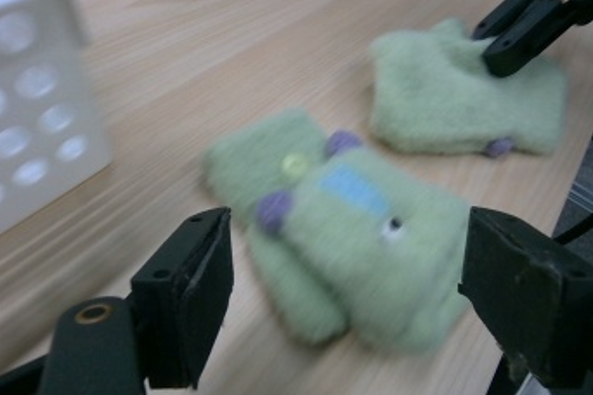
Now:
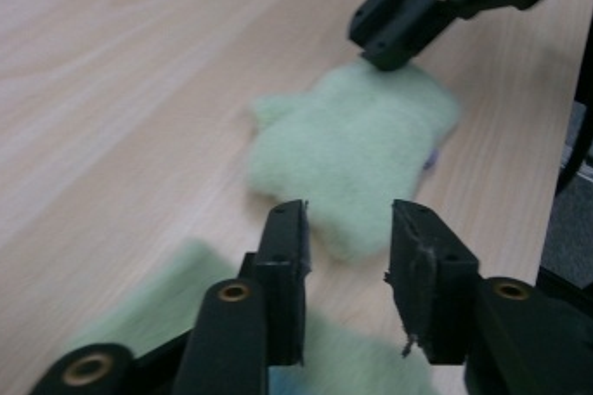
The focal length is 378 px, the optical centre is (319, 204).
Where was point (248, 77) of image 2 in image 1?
[341, 30]
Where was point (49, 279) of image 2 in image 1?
[191, 123]
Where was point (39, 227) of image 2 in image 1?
[185, 92]
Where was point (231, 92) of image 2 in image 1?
[327, 37]
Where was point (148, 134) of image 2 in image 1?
[264, 52]
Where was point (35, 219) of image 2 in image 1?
[183, 87]
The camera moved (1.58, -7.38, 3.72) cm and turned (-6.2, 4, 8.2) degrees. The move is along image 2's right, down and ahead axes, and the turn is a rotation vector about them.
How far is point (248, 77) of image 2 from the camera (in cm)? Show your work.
In image 1: (341, 30)
Lens distortion: small
Corrected for the turn = (341, 30) rotated by (6.2, -4, -8.2) degrees = (286, -22)
Parallax in y = -22 - 77 = -99 px
Pixels from centre = -22 - 204 = -226 px
Depth = (focal length * move down - pixels from centre * move ahead) / parallax = (378 * (-7.38) - (-226) * 3.72) / (-99) = (-2789.64 - (-840.72)) / (-99) = -1948.92 / (-99) = 19.7 cm
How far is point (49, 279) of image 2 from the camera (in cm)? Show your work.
In image 1: (191, 123)
Lens distortion: small
Corrected for the turn = (191, 123) rotated by (6.2, -4, -8.2) degrees = (143, 99)
Parallax in y = 99 - 279 = -180 px
Pixels from centre = 99 - 204 = -105 px
Depth = (focal length * move down - pixels from centre * move ahead) / parallax = (378 * (-7.38) - (-105) * 3.72) / (-180) = (-2789.64 - (-390.6)) / (-180) = -2399.04 / (-180) = 13.3 cm
